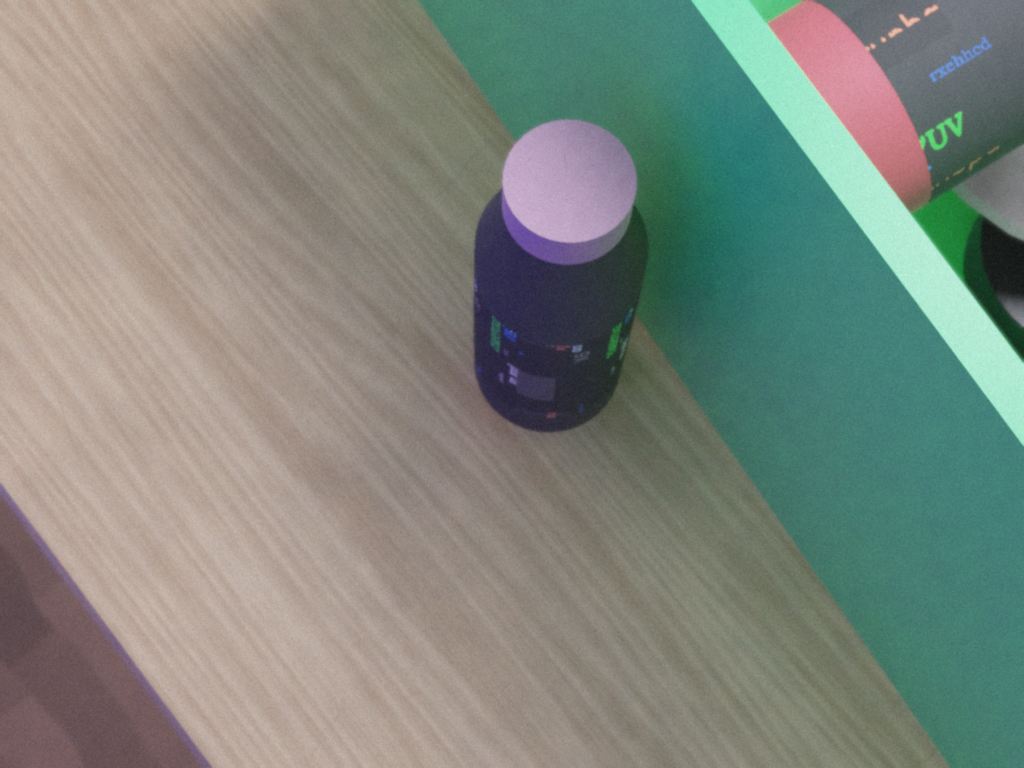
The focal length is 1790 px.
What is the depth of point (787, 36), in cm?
41.4
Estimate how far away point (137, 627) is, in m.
0.49
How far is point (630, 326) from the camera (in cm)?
46.3
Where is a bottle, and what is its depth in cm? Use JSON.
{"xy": [558, 277], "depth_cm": 41.5}
